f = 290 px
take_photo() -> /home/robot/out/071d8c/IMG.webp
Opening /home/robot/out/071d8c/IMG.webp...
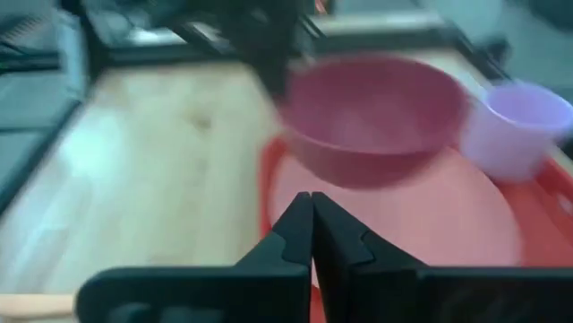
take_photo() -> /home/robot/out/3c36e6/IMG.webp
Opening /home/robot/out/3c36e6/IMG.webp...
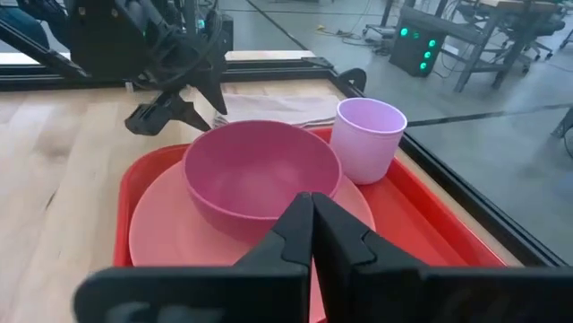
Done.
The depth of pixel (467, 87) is 304cm.
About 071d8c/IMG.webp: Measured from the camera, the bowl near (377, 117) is 25cm away.
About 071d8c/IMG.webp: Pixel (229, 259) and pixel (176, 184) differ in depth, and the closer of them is pixel (229, 259).
